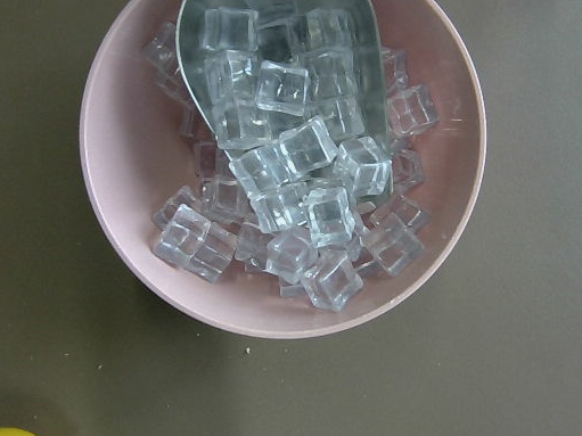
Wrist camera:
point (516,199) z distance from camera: 0.357 metres
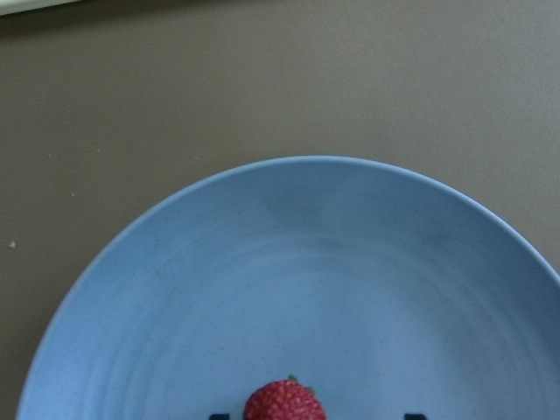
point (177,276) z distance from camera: 0.176 metres
